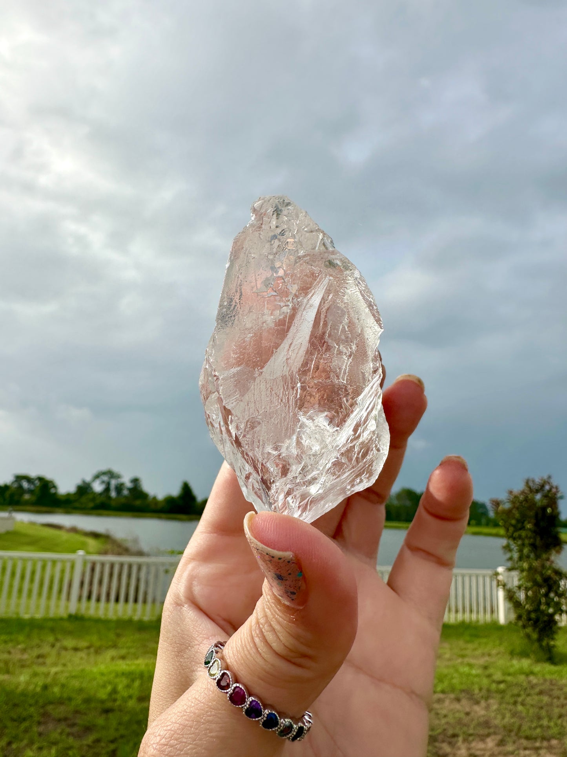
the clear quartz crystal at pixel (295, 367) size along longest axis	2.6 inches
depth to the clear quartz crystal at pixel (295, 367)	5.3 inches
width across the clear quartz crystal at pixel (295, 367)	1.4 inches
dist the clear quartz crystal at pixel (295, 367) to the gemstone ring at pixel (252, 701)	2.4 inches
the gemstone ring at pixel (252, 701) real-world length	0.9 inches
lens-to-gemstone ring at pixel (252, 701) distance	4.5 inches
